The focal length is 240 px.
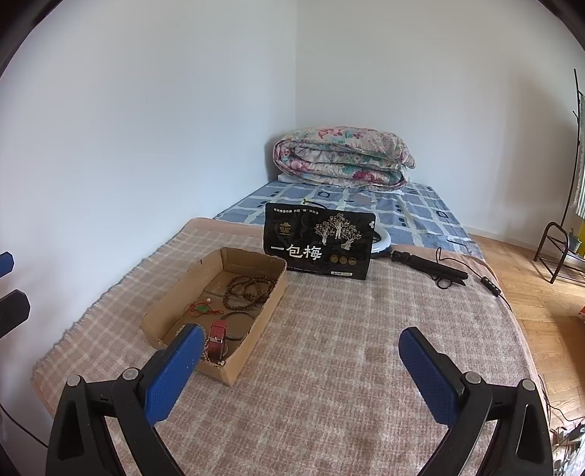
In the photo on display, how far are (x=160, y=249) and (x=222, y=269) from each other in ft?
0.819

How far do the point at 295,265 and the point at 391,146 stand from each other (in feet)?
2.862

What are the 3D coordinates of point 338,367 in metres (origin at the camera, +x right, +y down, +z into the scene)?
(0.069, 0.193, 0.309)

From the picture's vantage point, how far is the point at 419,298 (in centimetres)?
44.1

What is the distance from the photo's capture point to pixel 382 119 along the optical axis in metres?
1.403

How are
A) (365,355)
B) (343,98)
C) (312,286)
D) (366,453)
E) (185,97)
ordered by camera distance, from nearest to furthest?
(366,453), (365,355), (312,286), (185,97), (343,98)

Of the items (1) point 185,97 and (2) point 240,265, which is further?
(1) point 185,97

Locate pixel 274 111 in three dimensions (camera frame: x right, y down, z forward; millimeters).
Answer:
(-109, -740, 1235)

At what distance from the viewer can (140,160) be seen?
510 mm

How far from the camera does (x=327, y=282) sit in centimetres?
49.6

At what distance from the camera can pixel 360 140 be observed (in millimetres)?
1081

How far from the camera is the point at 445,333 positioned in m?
0.343

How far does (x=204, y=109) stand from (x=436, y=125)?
57.94 inches

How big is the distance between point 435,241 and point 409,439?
65.6cm

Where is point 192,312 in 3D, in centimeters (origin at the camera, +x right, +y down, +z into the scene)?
(-19.3, 13.9, 40.6)

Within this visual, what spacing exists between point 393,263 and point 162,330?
1.782 ft

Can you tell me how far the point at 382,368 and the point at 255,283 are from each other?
0.296 metres

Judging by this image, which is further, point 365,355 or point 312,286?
point 312,286

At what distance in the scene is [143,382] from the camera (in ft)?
0.193

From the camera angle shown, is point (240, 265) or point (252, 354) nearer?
point (252, 354)

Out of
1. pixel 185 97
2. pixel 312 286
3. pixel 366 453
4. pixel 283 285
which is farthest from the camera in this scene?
pixel 185 97

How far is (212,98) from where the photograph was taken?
72.3cm

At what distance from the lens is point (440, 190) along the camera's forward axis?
1474 millimetres
